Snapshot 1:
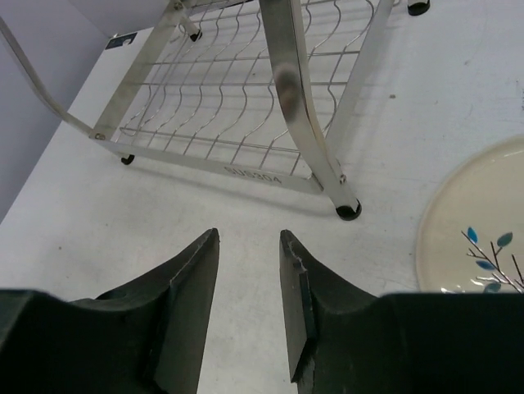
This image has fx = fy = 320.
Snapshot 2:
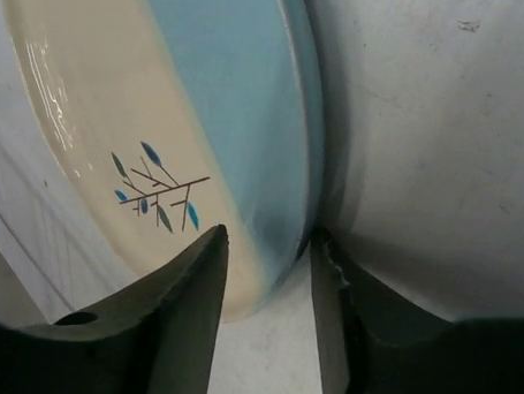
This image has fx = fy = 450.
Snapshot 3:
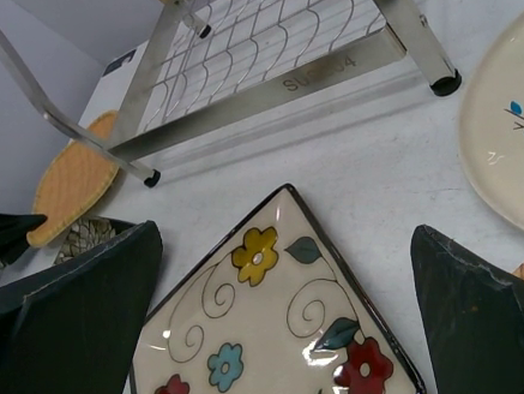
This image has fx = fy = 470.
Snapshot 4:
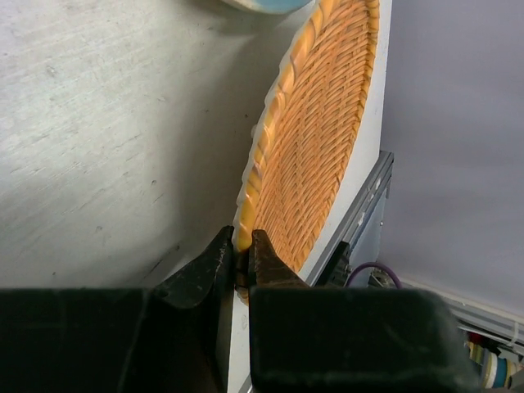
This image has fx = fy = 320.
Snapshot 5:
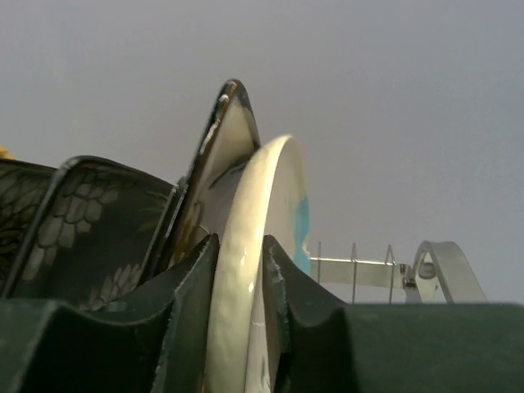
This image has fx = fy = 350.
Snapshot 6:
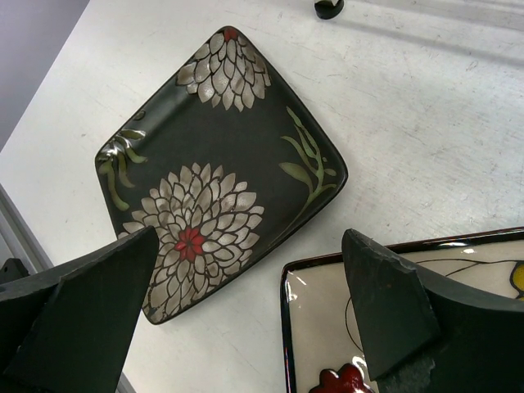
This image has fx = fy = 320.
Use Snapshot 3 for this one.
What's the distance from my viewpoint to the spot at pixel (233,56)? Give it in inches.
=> 24 inches
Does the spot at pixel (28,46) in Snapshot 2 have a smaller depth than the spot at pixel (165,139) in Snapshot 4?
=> no
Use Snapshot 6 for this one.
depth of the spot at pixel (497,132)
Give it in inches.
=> 8 inches
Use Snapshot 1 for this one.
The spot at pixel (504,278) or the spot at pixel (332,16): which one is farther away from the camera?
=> the spot at pixel (332,16)
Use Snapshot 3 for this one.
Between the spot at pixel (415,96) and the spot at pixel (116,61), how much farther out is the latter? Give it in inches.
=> 24 inches
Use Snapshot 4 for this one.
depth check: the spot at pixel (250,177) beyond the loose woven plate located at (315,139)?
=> no
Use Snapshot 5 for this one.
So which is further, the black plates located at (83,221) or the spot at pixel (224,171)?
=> the black plates located at (83,221)
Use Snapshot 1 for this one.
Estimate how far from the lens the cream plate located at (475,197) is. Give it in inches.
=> 10 inches
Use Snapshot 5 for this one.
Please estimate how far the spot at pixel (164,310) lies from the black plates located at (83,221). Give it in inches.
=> 5 inches
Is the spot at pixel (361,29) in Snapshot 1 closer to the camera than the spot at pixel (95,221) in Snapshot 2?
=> no
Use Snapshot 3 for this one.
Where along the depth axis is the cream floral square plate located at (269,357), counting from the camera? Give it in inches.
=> 13 inches
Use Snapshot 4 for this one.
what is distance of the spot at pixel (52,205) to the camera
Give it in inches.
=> 4 inches
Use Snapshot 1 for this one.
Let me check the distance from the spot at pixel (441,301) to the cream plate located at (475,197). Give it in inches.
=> 11 inches
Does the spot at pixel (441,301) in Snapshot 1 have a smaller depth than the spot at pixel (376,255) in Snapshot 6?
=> yes
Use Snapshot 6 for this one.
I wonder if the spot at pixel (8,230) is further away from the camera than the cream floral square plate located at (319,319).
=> yes
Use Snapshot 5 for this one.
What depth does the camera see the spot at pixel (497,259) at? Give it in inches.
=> 17 inches
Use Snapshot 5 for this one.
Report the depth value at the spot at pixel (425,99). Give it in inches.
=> 14 inches
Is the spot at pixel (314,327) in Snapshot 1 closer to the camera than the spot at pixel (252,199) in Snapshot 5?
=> yes
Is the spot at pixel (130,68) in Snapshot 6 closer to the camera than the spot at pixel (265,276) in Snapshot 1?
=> no
